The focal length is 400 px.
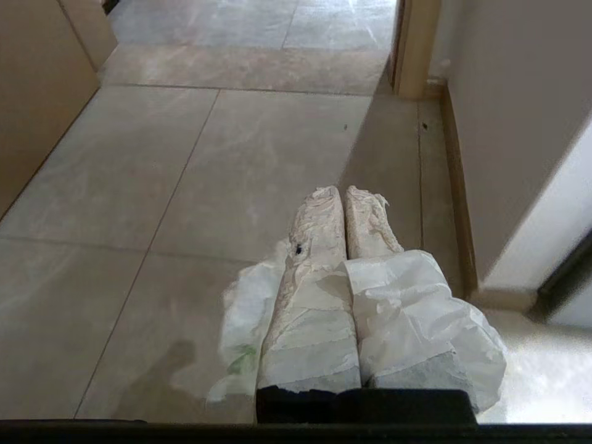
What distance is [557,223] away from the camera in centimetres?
56.7

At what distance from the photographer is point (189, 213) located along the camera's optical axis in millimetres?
962

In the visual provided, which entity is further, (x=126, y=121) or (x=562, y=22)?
(x=126, y=121)

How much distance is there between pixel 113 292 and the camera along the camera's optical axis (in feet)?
2.776

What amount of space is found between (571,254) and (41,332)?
3.197ft

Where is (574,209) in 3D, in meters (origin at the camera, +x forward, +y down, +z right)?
(0.541, -0.017, 0.386)

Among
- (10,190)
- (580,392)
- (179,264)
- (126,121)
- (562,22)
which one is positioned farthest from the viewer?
(126,121)

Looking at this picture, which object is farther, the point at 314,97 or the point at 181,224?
the point at 314,97

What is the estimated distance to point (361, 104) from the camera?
1.172 m

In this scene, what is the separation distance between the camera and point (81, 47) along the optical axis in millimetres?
1213

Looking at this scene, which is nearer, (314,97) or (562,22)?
(562,22)

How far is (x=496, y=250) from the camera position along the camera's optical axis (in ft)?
2.205

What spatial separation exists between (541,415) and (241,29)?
4.767 feet

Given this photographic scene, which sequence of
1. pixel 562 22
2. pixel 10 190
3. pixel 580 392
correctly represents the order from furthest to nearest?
1. pixel 10 190
2. pixel 580 392
3. pixel 562 22

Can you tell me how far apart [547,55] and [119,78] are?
49.01 inches

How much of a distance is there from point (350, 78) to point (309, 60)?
0.171 m

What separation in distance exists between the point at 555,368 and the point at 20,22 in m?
1.402

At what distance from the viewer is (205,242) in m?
0.909

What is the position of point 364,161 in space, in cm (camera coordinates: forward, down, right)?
(103.1, -15.7, 17.5)

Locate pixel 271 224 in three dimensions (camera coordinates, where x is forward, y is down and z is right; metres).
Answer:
(0.927, 0.007, -0.057)

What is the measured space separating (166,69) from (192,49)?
13.7cm

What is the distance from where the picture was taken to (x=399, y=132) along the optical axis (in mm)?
1088

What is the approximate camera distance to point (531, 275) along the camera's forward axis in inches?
26.75
